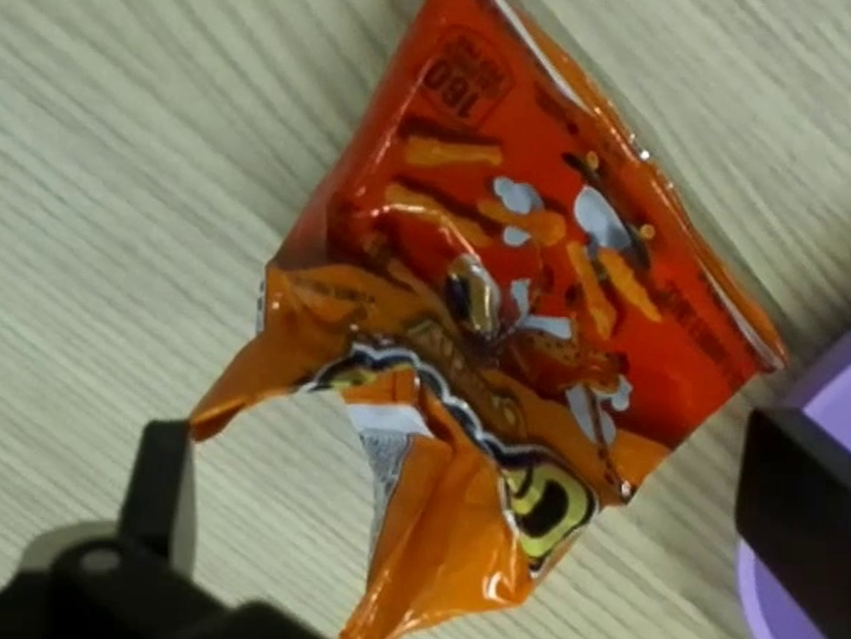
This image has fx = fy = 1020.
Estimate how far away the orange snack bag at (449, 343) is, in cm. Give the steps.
Actual span: about 8.3 cm
Edges: (313, 195), (602, 511)
Span in pixels = sqrt((602 - 313)^2 + (511 - 195)^2) = 428 px
Depth = focal length * actual span / span in pixels = 1020 * 8.3 / 428 = 19.8 cm
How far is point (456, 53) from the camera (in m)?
0.20
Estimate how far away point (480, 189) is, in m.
0.19
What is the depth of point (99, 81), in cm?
23.2
